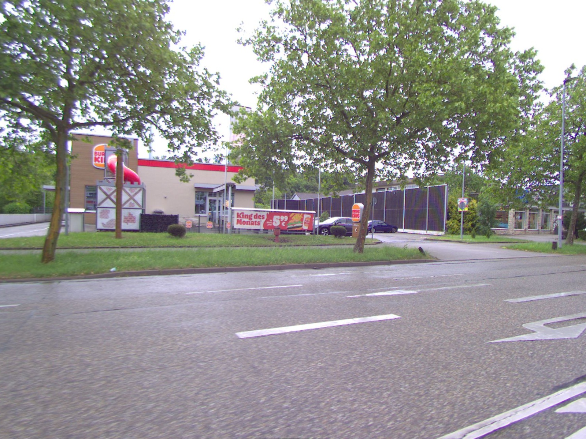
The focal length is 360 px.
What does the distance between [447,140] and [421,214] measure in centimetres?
2536

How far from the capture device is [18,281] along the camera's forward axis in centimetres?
880

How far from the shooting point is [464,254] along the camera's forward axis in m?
17.7

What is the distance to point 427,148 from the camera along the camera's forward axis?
18711 mm

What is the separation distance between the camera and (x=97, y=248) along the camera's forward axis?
12927 millimetres

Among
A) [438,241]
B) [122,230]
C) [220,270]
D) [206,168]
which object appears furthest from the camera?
[206,168]

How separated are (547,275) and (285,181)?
11505 mm

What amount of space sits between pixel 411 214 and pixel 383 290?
34.2 meters

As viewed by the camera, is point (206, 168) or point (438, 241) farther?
point (206, 168)

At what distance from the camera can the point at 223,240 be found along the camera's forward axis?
18.1 metres

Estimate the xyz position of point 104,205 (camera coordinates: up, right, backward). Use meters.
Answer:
(0.75, -10.71, -20.46)

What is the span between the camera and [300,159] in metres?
18.5

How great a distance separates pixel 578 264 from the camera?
46.8 ft

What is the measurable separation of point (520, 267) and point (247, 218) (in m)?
13.9

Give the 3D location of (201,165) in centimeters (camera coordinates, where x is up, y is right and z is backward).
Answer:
(431, -764, -3002)

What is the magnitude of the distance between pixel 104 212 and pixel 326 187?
12.7 m

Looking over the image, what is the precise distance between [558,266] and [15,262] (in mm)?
17897

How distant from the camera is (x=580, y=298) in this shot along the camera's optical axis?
7.59 m

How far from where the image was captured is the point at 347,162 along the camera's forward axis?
21.1 metres

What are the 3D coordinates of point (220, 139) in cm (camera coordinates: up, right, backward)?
(320, -302, -1498)

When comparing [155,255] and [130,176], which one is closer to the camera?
[155,255]

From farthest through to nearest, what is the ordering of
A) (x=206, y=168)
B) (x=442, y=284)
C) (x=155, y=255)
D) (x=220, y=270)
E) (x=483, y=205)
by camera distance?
(x=483, y=205)
(x=206, y=168)
(x=155, y=255)
(x=220, y=270)
(x=442, y=284)

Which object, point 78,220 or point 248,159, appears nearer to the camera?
point 248,159
